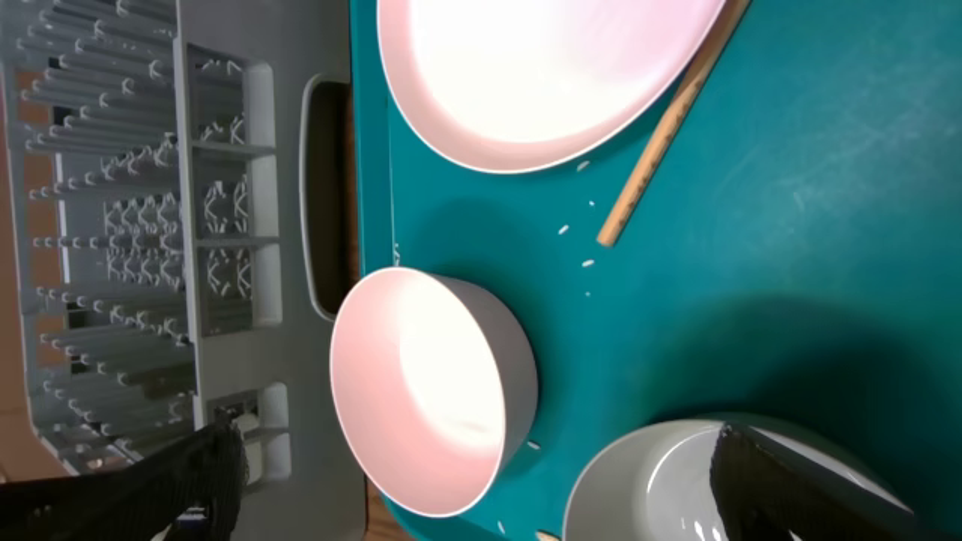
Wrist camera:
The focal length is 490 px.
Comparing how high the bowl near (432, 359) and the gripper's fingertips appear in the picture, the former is higher.
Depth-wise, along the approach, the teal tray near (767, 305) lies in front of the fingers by 0.09 m.
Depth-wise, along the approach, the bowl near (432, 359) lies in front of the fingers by 0.16 m.
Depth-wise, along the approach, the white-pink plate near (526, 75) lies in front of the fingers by 0.18 m.
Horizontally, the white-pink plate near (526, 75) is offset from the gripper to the right.
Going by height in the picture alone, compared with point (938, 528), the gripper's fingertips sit higher.
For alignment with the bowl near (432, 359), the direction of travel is left.
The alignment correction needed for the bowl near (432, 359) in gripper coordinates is 0.03 m to the left and 0.09 m down.
